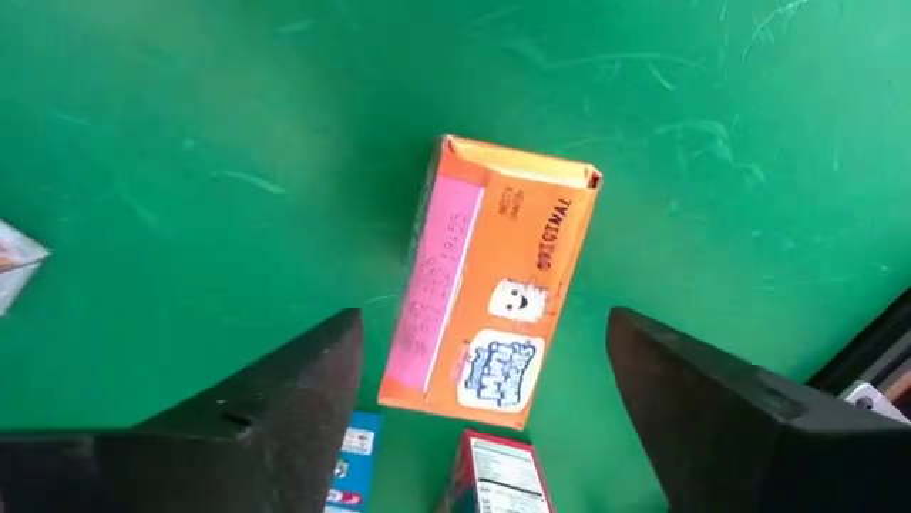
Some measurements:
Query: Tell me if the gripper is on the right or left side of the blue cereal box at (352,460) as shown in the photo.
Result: right
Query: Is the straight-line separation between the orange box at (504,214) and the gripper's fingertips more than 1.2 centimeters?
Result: yes
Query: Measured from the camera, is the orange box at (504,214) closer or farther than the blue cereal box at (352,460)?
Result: closer
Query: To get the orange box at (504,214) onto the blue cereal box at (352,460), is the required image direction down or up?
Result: down
